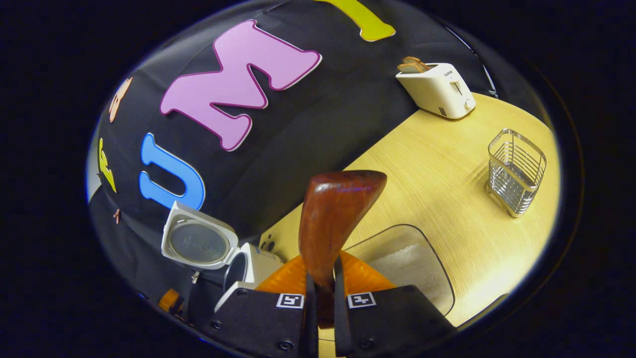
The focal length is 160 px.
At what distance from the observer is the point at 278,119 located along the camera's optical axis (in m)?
0.368

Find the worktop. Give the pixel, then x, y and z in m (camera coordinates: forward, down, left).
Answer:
(447, 189), at (0.237, 0.012, -0.252)

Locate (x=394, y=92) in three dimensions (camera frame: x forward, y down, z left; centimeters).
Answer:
(38.3, -32.5, -23.9)

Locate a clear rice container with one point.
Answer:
(413, 268)

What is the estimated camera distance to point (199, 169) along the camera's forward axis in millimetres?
374

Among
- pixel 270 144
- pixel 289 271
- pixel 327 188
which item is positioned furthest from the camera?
pixel 270 144

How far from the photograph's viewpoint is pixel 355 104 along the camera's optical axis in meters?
0.392

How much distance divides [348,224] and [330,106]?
1.320 feet

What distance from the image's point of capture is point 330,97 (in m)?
0.363

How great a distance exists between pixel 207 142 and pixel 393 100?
0.563m

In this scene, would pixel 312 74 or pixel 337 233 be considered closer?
pixel 337 233

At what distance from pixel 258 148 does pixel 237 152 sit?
0.197ft

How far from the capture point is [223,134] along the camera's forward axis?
1.104ft

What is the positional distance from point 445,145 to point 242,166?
0.546 m

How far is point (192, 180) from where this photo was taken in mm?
380

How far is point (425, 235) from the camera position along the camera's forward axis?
0.224 meters

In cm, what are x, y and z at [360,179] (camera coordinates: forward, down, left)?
(7.2, -0.2, -2.0)

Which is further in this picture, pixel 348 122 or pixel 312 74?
pixel 348 122

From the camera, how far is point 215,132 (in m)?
0.324
